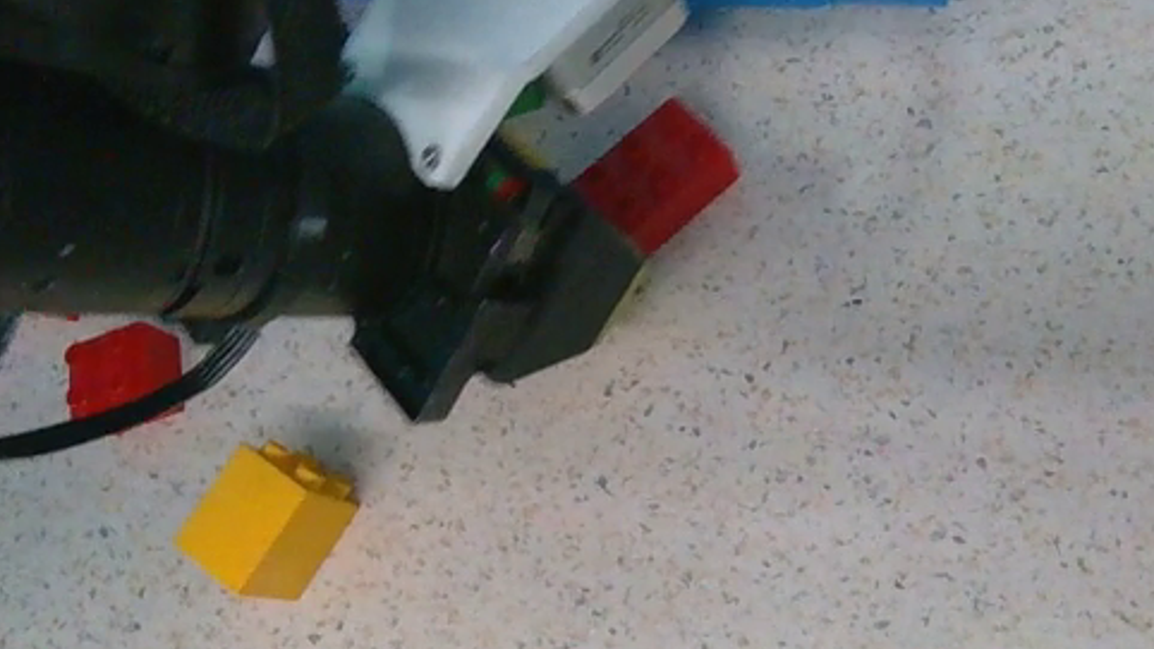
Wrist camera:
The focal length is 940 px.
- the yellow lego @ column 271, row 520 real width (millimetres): 43
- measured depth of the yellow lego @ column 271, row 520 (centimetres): 29.2
